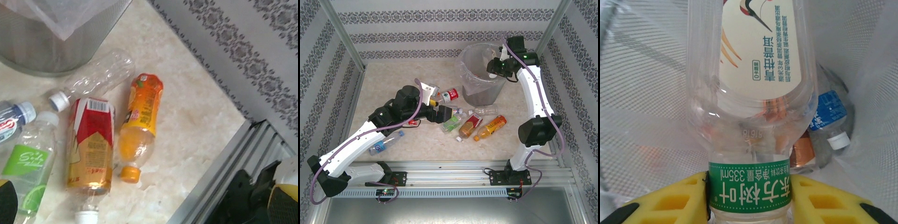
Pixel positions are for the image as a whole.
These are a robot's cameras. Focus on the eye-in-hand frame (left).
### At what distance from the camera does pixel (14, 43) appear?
Roughly 36.8 cm

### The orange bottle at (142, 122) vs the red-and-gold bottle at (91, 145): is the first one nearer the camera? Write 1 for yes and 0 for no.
0

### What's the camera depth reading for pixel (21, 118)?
Roughly 34.8 cm

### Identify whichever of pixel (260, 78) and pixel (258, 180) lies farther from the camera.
Pixel (260, 78)

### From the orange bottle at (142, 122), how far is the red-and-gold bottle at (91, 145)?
Roughly 10.3 cm

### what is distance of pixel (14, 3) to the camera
Roughly 28.7 cm

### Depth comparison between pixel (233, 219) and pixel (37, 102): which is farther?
Pixel (233, 219)

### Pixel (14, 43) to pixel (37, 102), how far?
Roughly 9.9 cm

